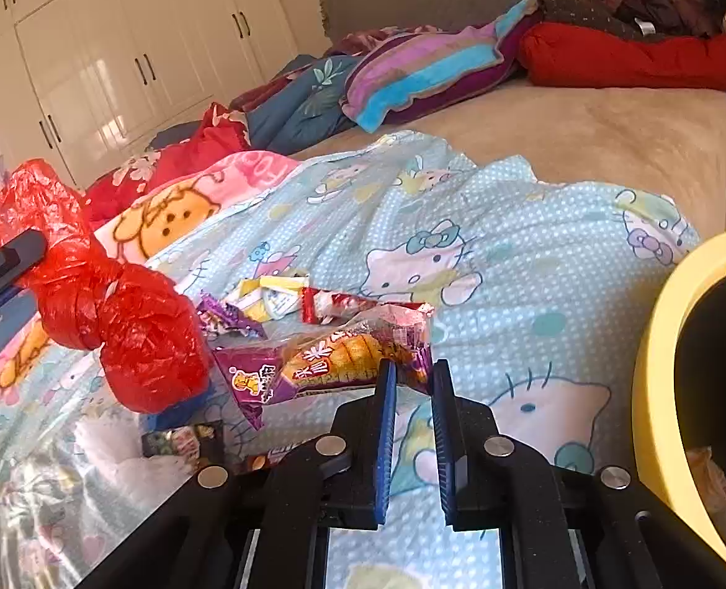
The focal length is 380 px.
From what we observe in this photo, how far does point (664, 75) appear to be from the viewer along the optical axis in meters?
0.453

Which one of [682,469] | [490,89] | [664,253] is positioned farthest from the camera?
[490,89]

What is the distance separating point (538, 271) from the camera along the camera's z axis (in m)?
0.242

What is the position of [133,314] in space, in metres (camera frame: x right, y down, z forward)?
(-0.103, 0.010, 0.148)

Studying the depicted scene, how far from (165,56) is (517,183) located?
282.0 cm

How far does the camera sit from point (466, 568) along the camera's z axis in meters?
0.135

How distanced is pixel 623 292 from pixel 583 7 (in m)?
0.739

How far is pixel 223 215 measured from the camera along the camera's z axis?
0.560 meters

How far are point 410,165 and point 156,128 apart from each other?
8.483 feet

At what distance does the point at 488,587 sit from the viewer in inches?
5.11

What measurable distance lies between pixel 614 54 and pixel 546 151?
0.390 m

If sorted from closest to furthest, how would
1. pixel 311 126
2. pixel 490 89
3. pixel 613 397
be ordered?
pixel 613 397, pixel 490 89, pixel 311 126

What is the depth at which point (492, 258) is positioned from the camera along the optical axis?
272 millimetres

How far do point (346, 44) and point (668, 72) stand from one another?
113.0 centimetres

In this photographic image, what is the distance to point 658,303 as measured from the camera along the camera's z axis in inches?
5.96

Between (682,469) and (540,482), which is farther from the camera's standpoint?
(682,469)

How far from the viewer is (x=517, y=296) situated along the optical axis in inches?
9.28

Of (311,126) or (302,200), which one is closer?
(302,200)

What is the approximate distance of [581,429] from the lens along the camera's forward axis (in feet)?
0.536

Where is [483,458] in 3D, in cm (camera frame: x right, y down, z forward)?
(2.5, 3.6, 7.4)

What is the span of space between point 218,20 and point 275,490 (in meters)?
3.132

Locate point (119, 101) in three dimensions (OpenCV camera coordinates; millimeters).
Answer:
(-1744, -1281, 1988)
